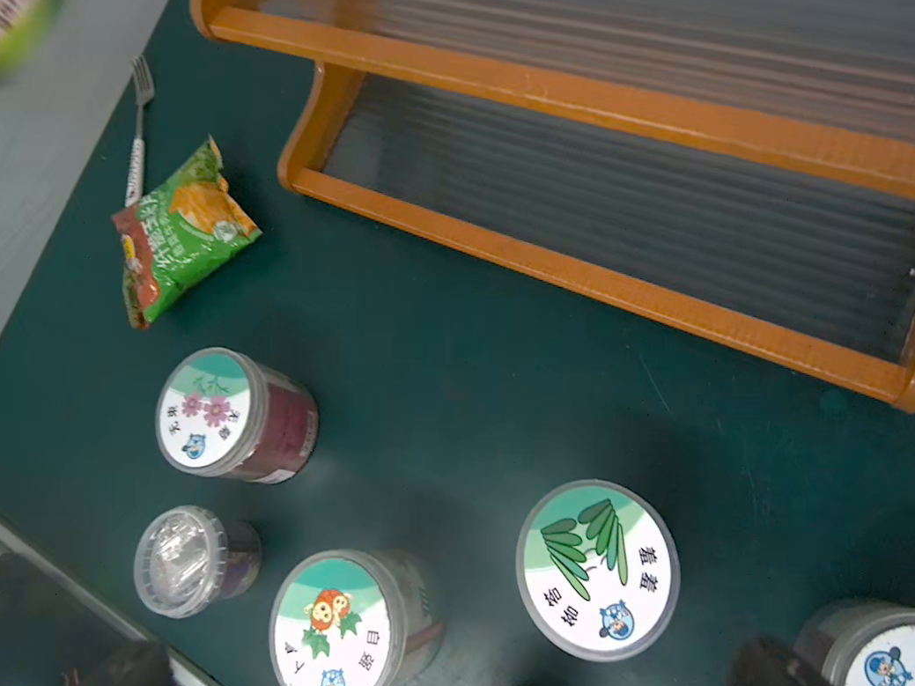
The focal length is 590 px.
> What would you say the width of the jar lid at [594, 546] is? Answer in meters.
0.082 meters
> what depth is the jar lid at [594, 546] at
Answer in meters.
0.315 meters
